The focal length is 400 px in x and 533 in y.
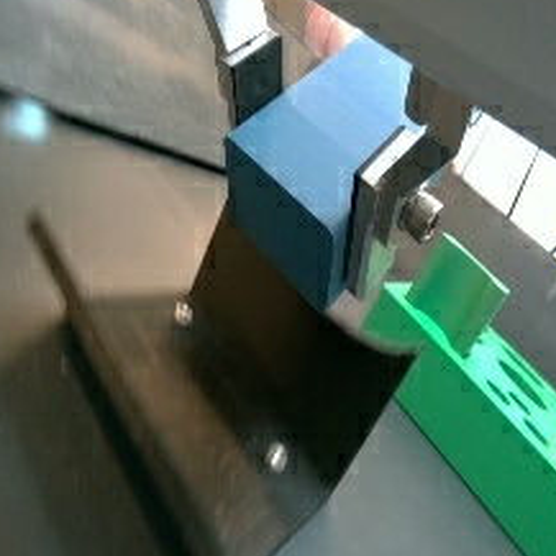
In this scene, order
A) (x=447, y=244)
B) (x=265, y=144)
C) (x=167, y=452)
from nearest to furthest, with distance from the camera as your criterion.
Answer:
(x=265, y=144) < (x=167, y=452) < (x=447, y=244)

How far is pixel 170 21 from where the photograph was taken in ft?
1.376

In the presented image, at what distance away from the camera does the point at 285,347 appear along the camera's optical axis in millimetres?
204

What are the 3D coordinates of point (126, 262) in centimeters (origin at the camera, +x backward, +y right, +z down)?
(-23.7, -8.9, -0.7)

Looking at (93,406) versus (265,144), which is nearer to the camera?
(265,144)

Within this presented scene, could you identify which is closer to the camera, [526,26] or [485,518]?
[526,26]

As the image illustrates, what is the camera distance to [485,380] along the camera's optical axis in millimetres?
302

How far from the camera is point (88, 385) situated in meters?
0.162

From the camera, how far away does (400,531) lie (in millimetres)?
210

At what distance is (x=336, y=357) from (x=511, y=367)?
29.6 centimetres

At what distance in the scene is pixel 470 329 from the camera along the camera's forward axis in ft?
0.997

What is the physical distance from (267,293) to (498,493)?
0.205m

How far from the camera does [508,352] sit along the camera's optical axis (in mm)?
445

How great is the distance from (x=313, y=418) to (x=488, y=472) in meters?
0.166

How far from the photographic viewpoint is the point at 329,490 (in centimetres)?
19.0

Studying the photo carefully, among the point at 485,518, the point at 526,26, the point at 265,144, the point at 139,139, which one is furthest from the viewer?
the point at 139,139

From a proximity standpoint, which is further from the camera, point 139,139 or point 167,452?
point 139,139

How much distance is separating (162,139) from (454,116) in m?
0.343

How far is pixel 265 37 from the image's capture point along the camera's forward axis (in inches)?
5.30

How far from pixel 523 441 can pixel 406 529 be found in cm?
11.4

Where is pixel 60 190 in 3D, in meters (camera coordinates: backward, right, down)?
(-0.249, -0.134, -0.040)

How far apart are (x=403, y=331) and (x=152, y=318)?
19.9 centimetres

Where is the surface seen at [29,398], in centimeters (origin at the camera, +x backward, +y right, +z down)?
(-14.5, -8.9, 3.3)
